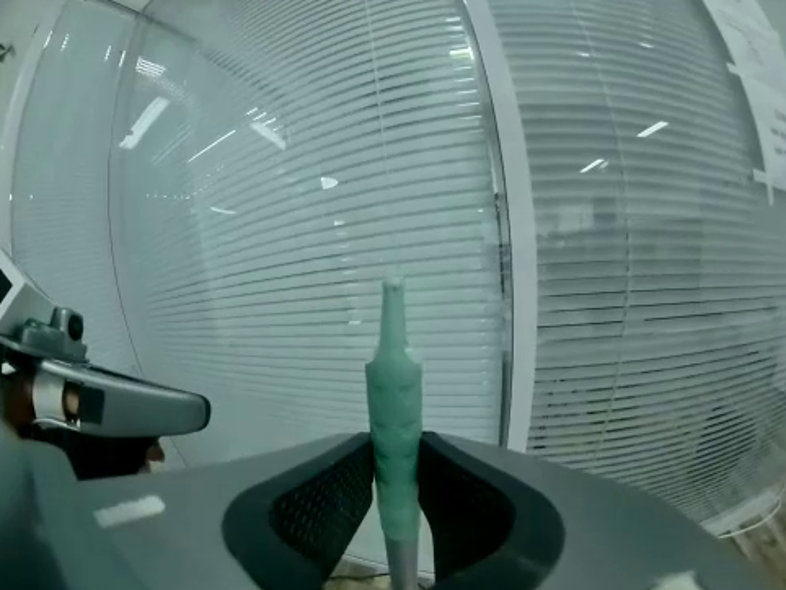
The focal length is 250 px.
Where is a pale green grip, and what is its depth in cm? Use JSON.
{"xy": [393, 375], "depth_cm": 9.0}
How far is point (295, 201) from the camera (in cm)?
37.7
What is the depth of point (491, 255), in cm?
33.2
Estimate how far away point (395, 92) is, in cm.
29.7
